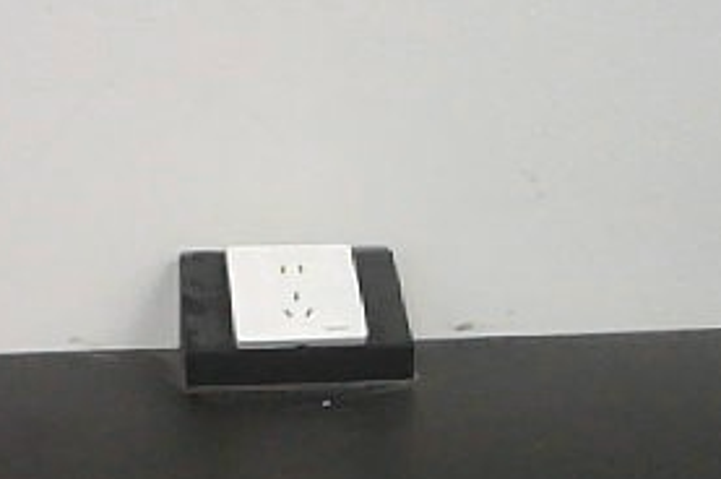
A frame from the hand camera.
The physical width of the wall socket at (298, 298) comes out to 8 cm.
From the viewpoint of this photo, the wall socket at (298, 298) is 83 cm away.
